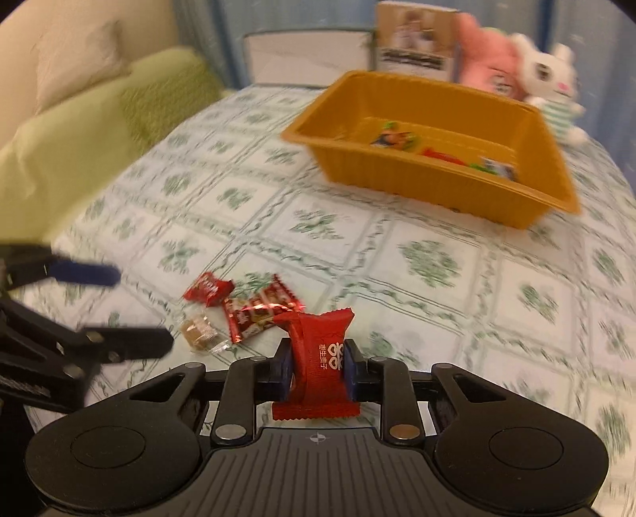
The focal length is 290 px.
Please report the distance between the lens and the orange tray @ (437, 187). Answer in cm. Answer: Somewhere near 24 cm.
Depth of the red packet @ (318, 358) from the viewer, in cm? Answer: I'd say 13 cm.
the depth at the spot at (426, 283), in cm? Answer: About 21 cm.
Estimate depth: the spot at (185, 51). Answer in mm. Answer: Maybe 1002 mm.
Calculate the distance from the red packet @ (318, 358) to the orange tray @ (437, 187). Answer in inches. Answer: It comes to 7 in.
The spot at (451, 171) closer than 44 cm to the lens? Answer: yes
